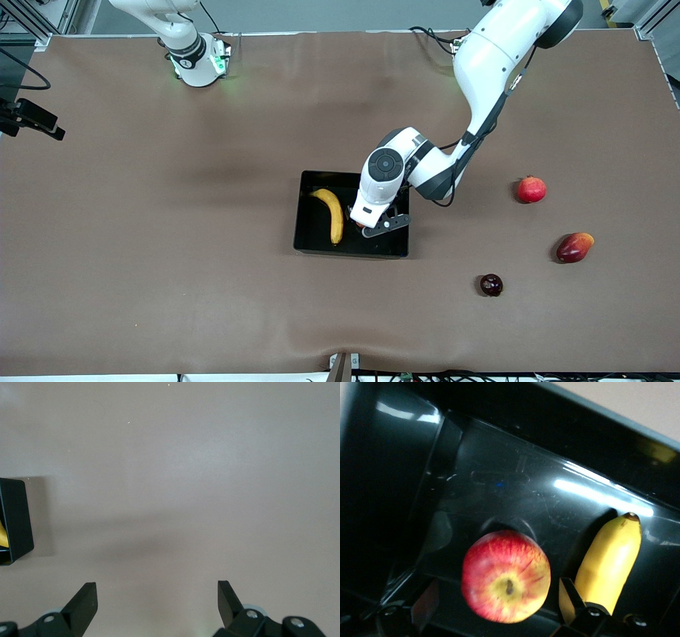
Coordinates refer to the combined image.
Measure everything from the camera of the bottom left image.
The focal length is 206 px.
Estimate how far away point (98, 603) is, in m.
0.676
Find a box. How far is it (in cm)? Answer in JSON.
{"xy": [16, 520], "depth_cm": 55.7}
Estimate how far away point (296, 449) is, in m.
0.588
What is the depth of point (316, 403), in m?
0.569
